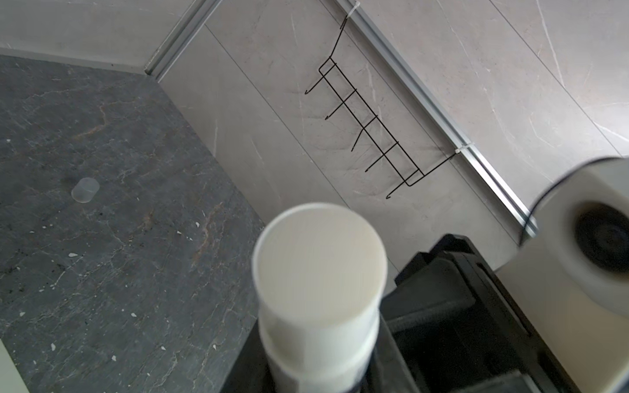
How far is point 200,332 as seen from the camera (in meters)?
0.470

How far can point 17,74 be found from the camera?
0.455 metres

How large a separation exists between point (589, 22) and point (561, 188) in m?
0.680

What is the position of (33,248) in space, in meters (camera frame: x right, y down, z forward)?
(-0.332, 0.055, 0.362)

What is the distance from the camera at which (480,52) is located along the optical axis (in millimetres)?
577

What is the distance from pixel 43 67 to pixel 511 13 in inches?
34.87

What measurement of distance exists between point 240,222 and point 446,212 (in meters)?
0.473

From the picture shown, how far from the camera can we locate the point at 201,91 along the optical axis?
0.775 meters

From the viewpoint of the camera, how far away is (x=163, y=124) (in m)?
0.662

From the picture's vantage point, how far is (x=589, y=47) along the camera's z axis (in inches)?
20.65

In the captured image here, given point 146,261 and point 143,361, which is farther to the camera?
point 146,261

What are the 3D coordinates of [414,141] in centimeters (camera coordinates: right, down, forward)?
(22.9, -12.2, 65.8)

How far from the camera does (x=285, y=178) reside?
773 mm

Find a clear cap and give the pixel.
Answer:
(84, 190)

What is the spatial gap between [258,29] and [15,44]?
17.83 inches

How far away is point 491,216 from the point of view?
656 millimetres

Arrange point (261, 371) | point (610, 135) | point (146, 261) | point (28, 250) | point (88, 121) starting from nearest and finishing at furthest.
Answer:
1. point (261, 371)
2. point (28, 250)
3. point (146, 261)
4. point (88, 121)
5. point (610, 135)

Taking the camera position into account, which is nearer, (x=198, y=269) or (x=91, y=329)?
(x=91, y=329)
